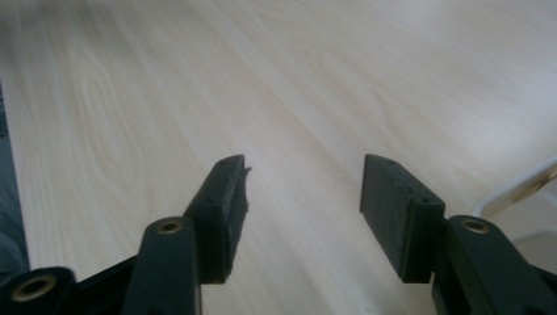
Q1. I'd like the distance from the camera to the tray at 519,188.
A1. 184 mm

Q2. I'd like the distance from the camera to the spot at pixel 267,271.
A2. 157 mm

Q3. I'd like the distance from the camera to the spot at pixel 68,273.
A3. 58 mm

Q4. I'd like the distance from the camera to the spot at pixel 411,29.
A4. 288 mm

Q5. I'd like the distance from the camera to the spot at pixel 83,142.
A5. 206 mm

